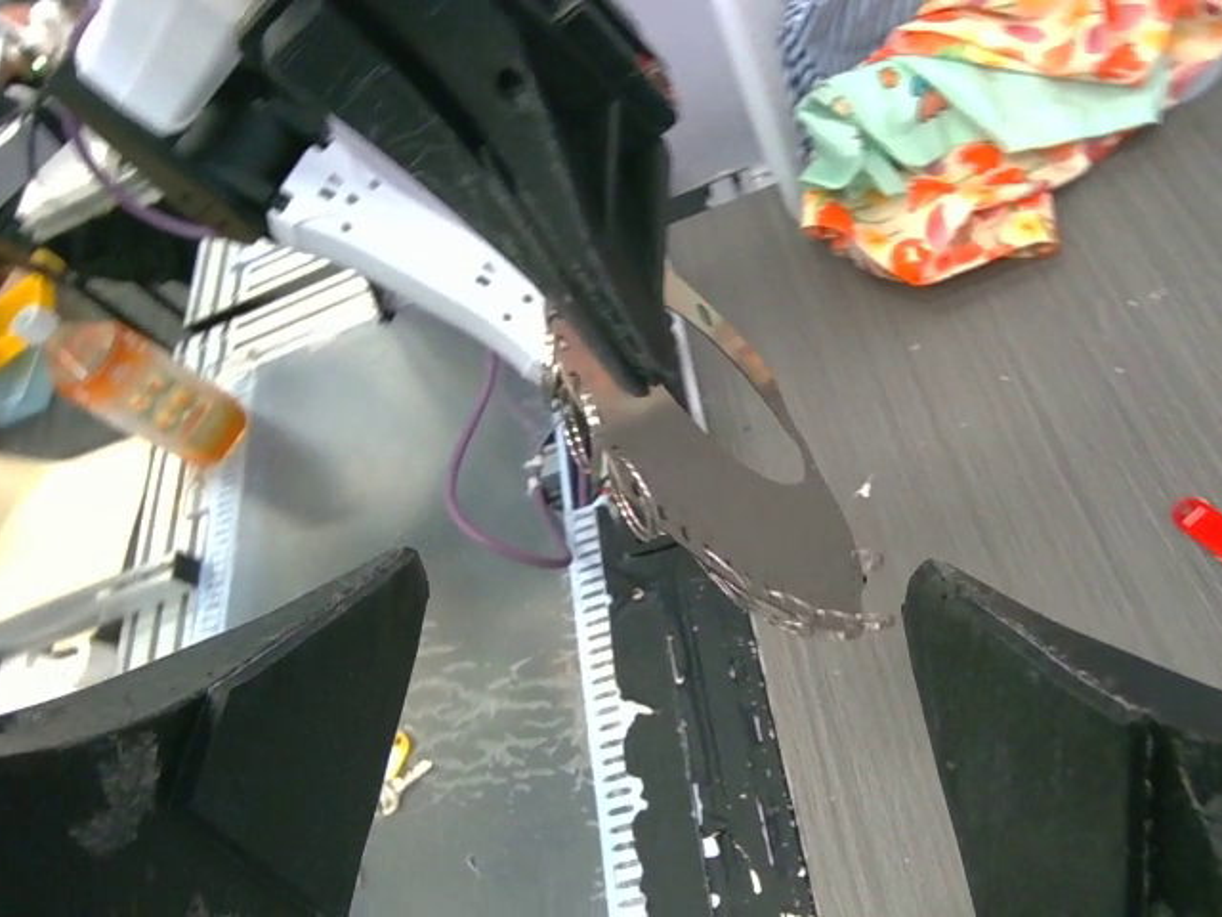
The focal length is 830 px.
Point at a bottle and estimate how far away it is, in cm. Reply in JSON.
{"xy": [117, 373], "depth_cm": 71.2}
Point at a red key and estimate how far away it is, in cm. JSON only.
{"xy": [1201, 520], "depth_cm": 49.3}
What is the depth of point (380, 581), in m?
0.127
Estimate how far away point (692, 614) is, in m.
0.583
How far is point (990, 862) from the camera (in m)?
0.109
